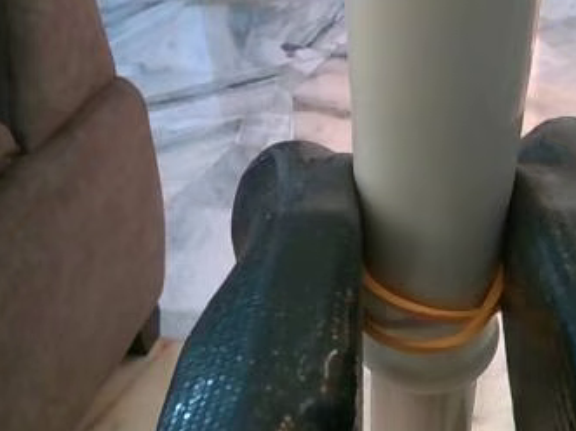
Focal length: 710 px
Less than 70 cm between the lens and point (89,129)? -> Nope.
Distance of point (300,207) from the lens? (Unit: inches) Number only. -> 3.3
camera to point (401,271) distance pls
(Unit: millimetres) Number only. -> 88
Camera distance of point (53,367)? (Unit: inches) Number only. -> 33.8
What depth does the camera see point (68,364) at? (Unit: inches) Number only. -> 34.8
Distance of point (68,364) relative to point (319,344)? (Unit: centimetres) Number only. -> 87.3
